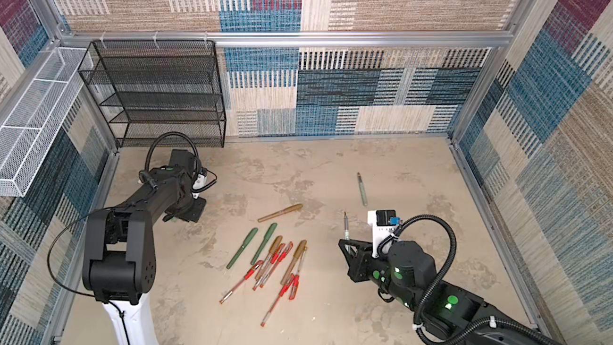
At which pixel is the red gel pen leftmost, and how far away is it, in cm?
(248, 275), 92.2 cm
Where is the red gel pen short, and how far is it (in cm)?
(296, 283), 90.6 cm
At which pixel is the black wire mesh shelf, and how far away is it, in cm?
(151, 93), 111.1 cm
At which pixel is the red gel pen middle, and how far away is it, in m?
(276, 264), 0.940 m
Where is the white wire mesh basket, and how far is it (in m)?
(10, 163), 0.719 m
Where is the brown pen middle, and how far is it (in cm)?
(273, 248), 95.8 cm
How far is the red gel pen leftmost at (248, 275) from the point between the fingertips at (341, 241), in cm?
27.8
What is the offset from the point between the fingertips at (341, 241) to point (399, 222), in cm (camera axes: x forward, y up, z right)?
-11.5, 5.7, 8.6
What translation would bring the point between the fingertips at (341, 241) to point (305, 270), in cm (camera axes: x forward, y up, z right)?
15.1, -10.3, -6.5
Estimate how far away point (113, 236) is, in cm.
57.5
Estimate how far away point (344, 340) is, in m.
0.823
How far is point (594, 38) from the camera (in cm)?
72.0
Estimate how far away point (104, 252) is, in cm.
55.7
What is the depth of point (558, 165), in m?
0.827
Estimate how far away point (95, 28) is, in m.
0.941
